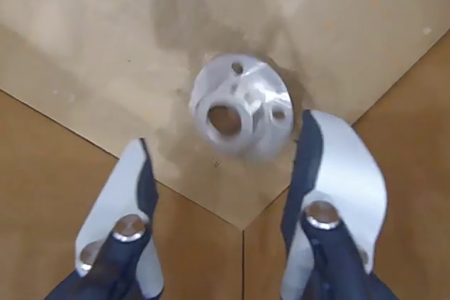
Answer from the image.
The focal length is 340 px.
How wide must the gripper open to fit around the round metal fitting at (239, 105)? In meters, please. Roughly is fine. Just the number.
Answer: 0.06
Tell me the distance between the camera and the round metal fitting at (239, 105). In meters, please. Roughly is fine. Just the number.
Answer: 0.18
